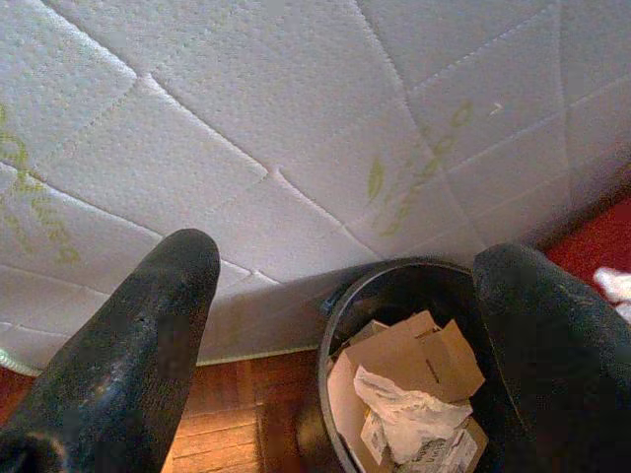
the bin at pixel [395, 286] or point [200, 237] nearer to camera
point [200, 237]
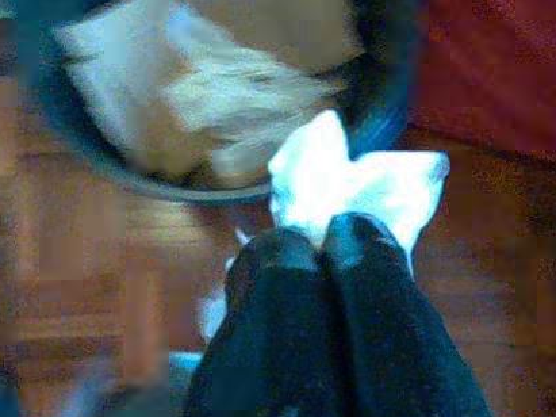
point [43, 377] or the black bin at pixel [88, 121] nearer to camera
black bin at pixel [88, 121]
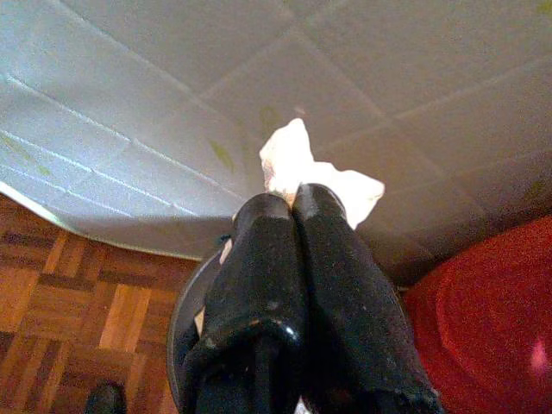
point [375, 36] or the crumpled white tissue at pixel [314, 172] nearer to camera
crumpled white tissue at pixel [314, 172]
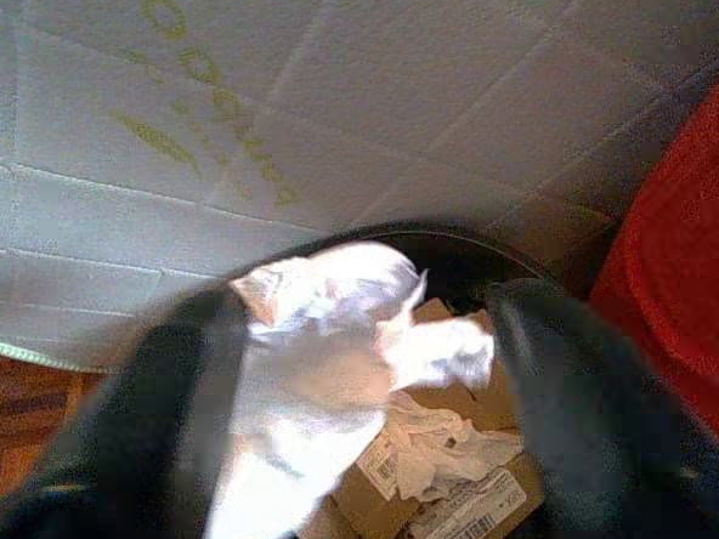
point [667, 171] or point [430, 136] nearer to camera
point [667, 171]
